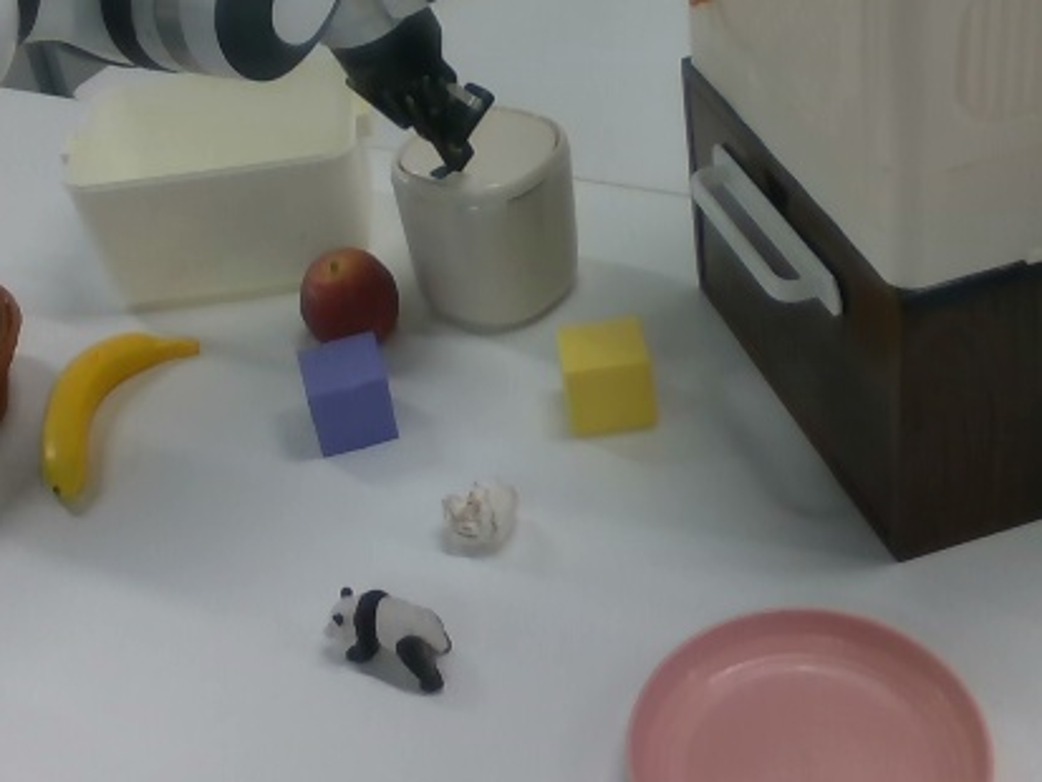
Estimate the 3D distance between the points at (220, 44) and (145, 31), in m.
0.055
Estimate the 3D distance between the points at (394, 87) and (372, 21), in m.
0.067
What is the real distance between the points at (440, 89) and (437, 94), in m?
0.005
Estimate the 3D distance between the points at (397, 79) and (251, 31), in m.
0.182
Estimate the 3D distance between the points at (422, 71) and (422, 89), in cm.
2.6
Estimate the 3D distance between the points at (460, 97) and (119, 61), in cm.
24.0
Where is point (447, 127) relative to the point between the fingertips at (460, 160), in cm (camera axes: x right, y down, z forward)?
-0.7, -2.1, -4.8
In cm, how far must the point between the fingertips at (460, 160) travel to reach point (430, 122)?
7.7
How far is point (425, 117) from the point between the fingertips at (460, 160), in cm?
8.4
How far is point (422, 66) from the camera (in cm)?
104.4
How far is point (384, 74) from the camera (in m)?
1.035
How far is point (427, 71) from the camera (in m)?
1.049
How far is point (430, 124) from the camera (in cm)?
110.0
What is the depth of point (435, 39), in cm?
104.6
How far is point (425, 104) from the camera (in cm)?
108.6
